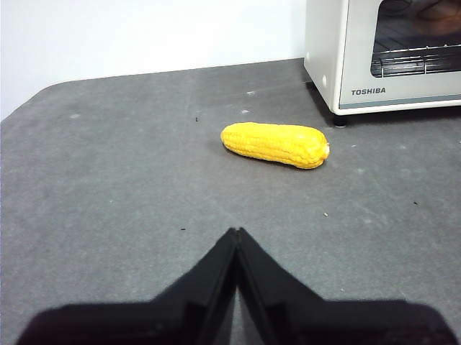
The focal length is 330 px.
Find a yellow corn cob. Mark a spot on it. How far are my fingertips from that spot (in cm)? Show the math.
Where the fingertips would meet: pixel (238, 251), depth ≈ 12.3 cm
Yellow corn cob: pixel (275, 143), depth ≈ 35.7 cm
Ahead = object depth - fingertip depth = 35.7 - 12.3 = 23.4 cm
Right of the fingertips ≈ 4.2 cm
Down from the fingertips ≈ -6.2 cm
Distance = √(ahead² + right² + down²) = √(23.4² + 4.2² + (-6.2)²) = 24.6 cm
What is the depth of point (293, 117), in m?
0.477
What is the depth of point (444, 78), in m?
0.389
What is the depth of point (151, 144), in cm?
44.4
